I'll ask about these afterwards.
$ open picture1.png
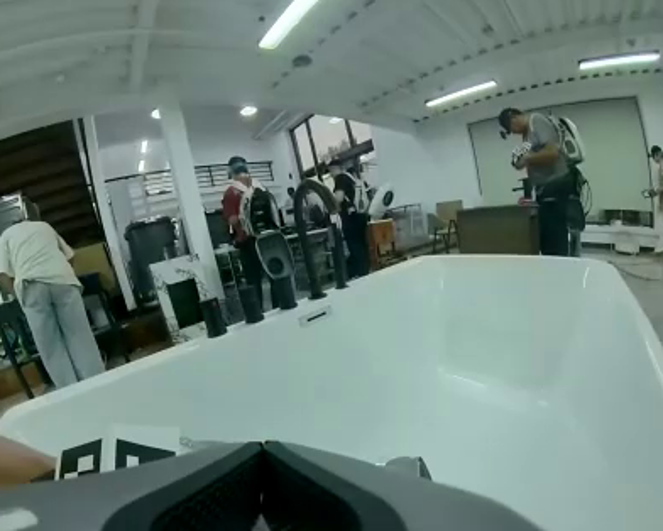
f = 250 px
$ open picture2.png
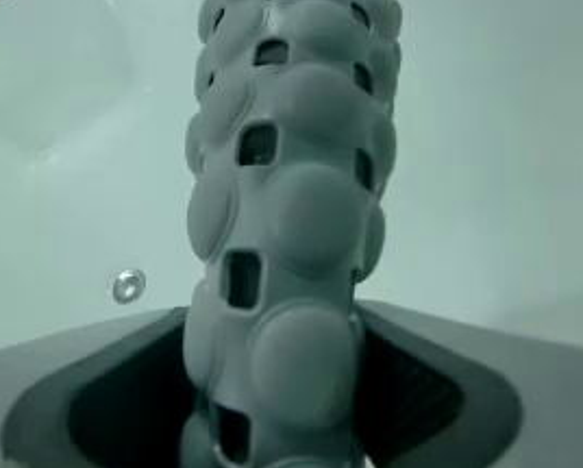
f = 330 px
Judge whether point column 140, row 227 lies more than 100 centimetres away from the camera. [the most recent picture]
no
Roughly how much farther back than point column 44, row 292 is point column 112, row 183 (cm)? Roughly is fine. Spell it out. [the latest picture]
seventeen centimetres
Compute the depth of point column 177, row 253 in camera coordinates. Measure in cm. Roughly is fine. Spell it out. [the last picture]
fifty-eight centimetres
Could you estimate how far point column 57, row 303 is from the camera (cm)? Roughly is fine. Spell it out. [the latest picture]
fifty-two centimetres
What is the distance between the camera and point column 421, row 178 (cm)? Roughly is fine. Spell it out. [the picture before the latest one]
five hundred seventy-five centimetres
